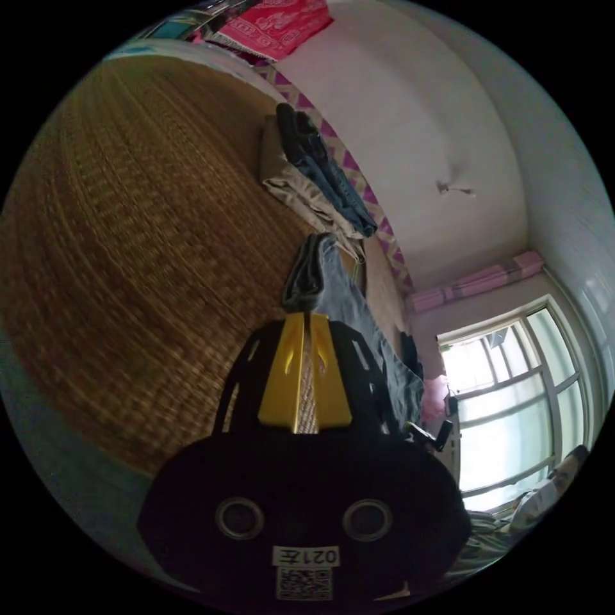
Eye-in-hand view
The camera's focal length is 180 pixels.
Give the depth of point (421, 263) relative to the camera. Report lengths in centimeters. approx. 271.3 cm
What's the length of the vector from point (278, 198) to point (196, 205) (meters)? approx. 0.216 m
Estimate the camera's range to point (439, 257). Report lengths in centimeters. approx. 252.9 cm
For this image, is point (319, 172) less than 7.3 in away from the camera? no
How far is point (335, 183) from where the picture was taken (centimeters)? approx. 45.4 cm
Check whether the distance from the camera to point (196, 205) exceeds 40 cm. no
